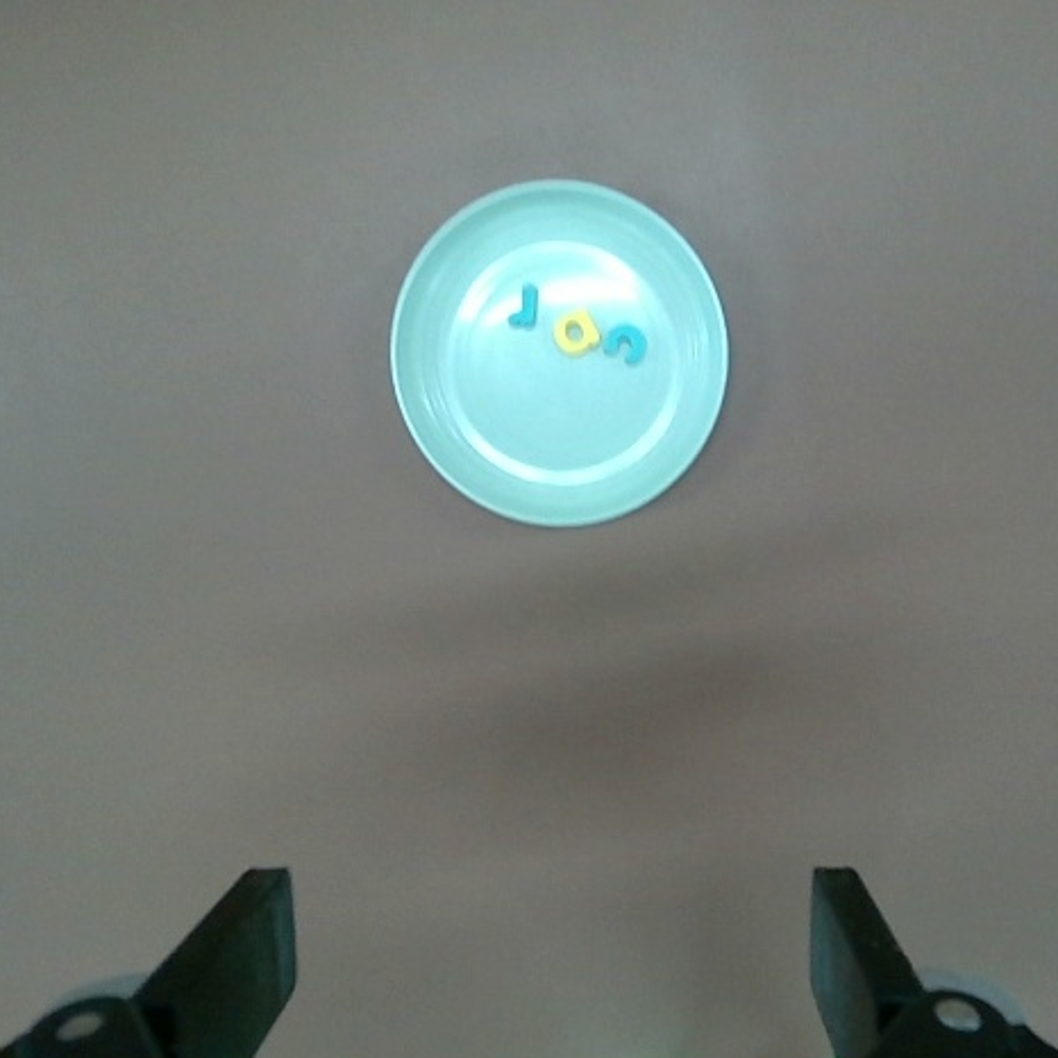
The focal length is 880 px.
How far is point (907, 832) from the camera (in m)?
0.605
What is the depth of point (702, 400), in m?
0.527
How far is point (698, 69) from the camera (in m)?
0.509
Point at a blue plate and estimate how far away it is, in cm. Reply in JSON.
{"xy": [561, 353], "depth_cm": 53.2}
